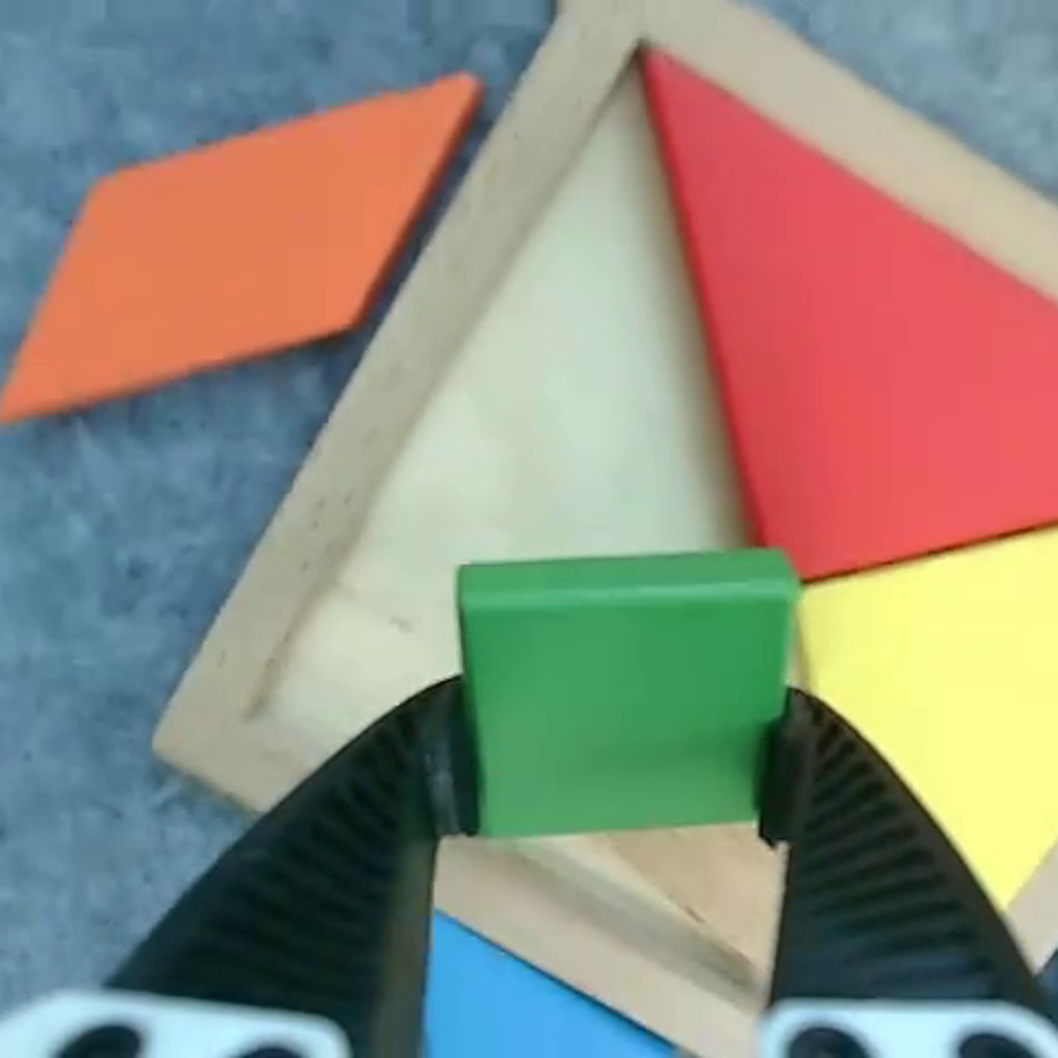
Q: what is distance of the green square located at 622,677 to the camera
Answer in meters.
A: The green square located at 622,677 sits about 0.108 m away.
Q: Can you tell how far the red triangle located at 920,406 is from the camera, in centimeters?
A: Somewhere near 12.8 cm.
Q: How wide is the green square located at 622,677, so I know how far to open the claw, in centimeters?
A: That'd be about 3.4 cm.
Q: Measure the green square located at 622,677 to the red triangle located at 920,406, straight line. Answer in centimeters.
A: I get 5.4 cm.
